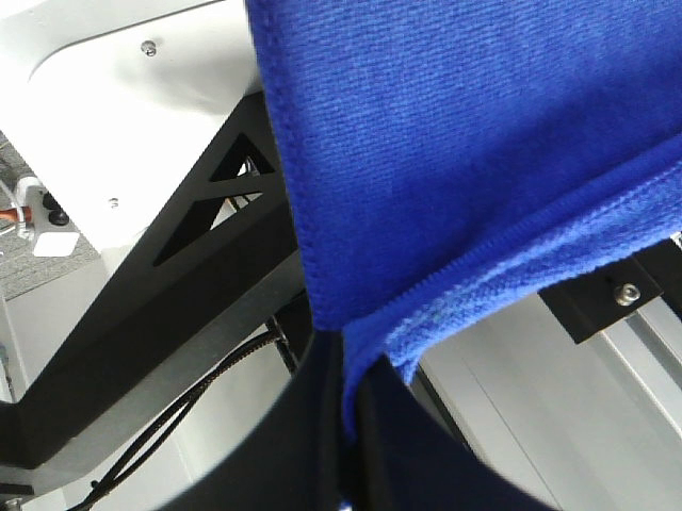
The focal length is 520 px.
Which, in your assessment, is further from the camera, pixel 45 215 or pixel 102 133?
pixel 45 215

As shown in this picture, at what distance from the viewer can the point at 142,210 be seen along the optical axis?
1.633 feet

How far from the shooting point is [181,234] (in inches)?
11.85

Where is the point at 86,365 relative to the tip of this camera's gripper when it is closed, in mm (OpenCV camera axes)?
(-110, 26, 110)

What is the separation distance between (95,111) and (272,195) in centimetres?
17.2

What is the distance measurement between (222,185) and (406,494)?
0.29 m

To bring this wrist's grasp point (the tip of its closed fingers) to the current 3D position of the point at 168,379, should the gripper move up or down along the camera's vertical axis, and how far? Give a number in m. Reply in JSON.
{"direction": "down", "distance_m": 0.038}

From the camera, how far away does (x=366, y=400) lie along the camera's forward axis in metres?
0.09

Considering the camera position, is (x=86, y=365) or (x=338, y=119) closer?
(x=338, y=119)

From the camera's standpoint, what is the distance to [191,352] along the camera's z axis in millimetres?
255

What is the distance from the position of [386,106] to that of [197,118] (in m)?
0.36

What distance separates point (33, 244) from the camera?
4.322ft

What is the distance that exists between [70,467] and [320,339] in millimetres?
175

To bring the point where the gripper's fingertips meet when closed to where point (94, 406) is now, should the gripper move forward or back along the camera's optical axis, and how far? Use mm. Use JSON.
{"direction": "forward", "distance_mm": 99}

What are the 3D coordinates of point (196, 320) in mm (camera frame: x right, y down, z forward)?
(-68, 42, 252)

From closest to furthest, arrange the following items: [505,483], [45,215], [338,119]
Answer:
1. [505,483]
2. [338,119]
3. [45,215]

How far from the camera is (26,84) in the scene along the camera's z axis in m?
0.35

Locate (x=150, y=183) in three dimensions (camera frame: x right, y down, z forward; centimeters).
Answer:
(-16.9, -4.4, 47.3)

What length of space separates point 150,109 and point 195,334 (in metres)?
0.23

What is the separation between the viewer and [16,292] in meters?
1.59

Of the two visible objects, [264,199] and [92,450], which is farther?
[264,199]

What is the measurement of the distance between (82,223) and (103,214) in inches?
0.87

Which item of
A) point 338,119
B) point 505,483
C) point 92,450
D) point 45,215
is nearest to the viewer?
point 505,483

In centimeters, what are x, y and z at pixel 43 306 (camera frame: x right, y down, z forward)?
(-87.0, 21.7, 156.0)

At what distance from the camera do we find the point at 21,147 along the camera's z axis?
398mm

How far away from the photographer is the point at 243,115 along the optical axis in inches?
15.90

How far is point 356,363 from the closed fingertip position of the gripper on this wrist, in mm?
23
